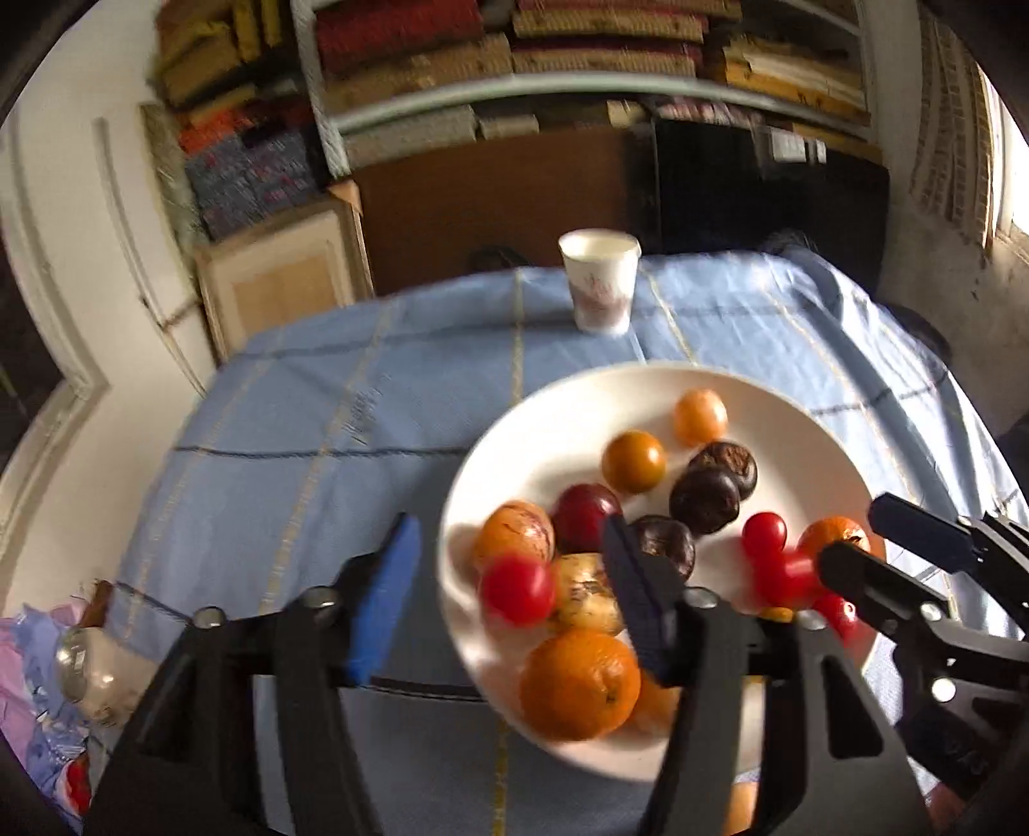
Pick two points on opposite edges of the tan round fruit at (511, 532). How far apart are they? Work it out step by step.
Actual size ≈ 3.6 cm
Edges: (476, 537), (552, 528)
Size in pixels = √((552 − 476)² + (537 − 528)²) = 77 px
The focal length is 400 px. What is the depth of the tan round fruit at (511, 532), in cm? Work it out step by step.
Depth = focal length × actual size ÷ size in pixels = 400 × 3.6 ÷ 77 = 18.7 cm
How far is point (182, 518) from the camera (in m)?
0.26
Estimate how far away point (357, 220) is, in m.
0.98
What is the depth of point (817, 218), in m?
0.86
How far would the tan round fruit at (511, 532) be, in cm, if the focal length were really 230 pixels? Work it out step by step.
Depth = focal length × actual size ÷ size in pixels = 230 × 3.6 ÷ 77 = 10.8 cm
